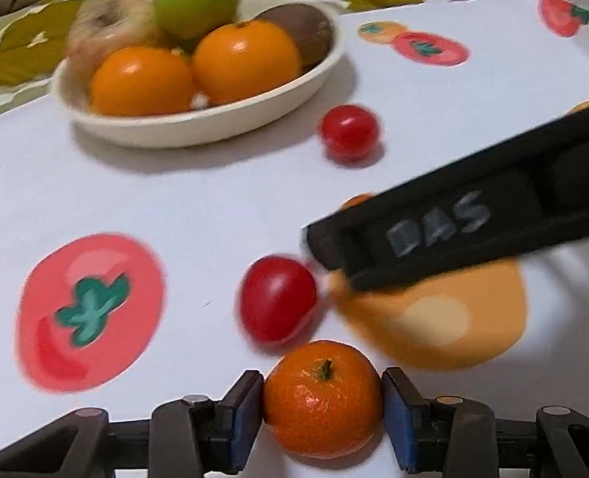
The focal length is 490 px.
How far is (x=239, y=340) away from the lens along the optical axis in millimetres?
190

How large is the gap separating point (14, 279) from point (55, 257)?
0.03 meters

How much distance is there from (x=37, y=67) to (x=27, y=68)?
1.04 inches

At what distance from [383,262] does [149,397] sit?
0.382 ft

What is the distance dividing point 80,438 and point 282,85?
0.23 meters

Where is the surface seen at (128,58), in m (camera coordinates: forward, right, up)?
(0.245, -0.092, 0.100)

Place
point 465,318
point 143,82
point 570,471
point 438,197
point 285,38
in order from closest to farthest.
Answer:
1. point 570,471
2. point 438,197
3. point 465,318
4. point 143,82
5. point 285,38

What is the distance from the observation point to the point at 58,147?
294 millimetres

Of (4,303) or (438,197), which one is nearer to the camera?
(438,197)

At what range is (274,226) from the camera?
9.08 inches

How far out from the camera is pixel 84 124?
25.3 cm

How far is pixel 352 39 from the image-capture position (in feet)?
1.21

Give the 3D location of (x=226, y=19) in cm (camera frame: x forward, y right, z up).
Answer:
(27.3, -4.2, 13.4)

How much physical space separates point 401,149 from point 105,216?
16.5cm

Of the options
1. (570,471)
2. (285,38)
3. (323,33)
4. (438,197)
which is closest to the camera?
(570,471)

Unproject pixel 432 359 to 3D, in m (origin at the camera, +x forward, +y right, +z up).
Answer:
(0.178, 0.053, -0.046)

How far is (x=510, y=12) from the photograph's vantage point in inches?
15.92

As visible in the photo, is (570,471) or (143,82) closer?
(570,471)

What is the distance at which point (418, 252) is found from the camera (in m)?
0.10

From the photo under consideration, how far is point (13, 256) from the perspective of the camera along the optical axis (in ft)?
0.75

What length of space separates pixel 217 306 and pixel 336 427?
9.0 cm

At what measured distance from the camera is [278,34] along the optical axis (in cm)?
26.8

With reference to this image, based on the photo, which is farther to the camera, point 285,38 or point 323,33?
point 323,33
